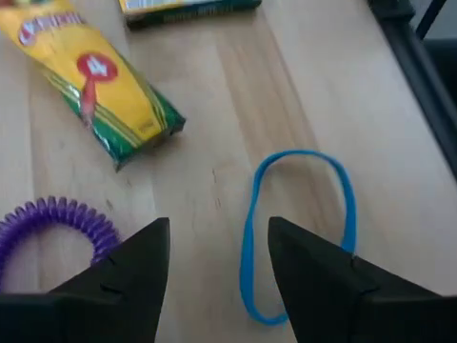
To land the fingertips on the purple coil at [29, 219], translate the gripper 69 mm to the left, 3 mm up and 1 mm forward.
